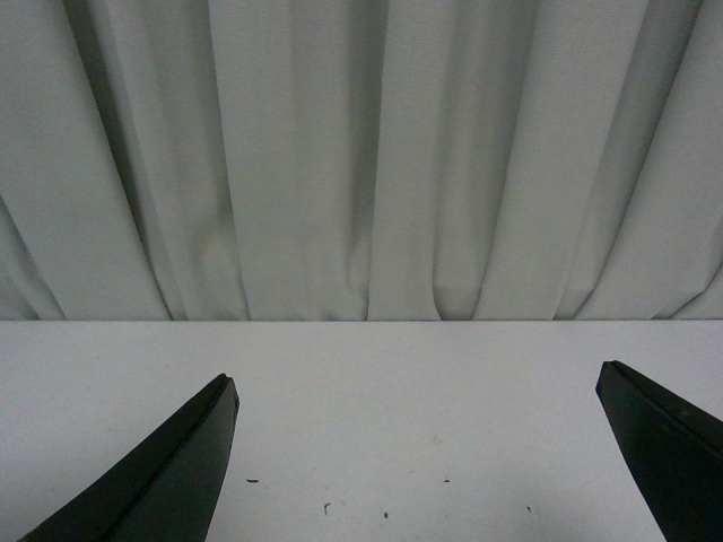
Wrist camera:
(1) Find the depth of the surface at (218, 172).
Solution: The surface at (218, 172) sits about 432 mm away.
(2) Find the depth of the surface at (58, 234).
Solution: The surface at (58, 234) sits about 460 mm away.
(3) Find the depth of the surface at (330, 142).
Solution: The surface at (330, 142) sits about 403 mm away.
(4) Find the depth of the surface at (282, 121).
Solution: The surface at (282, 121) sits about 384 mm away.
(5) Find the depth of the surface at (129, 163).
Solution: The surface at (129, 163) sits about 433 mm away.
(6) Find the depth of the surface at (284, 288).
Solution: The surface at (284, 288) sits about 505 mm away.
